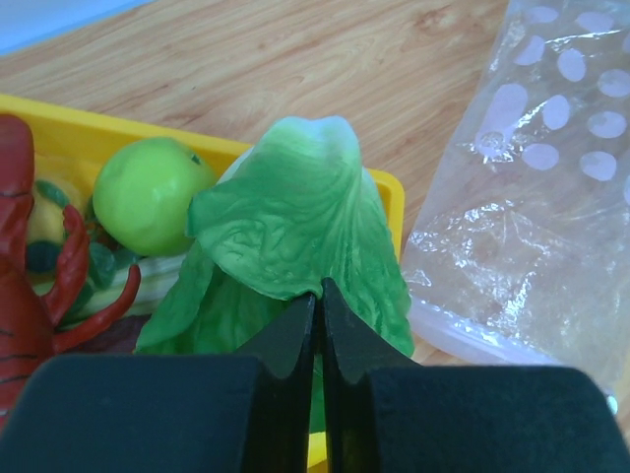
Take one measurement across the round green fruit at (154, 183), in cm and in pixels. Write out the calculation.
True span ≈ 7.5 cm
Opposite edges: (128, 248), (173, 139)
Span in pixels = √((173 - 128)² + (248 - 139)²) = 118 px
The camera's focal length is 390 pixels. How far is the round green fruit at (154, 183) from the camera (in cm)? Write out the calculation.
Depth = focal length × true span / span in pixels = 390 × 7.5 / 118 = 24.8 cm
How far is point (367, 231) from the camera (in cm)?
16.4
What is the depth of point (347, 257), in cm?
15.4
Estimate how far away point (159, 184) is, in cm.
23.3
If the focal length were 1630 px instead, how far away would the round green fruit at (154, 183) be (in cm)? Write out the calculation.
Depth = focal length × true span / span in pixels = 1630 × 7.5 / 118 = 103.6 cm
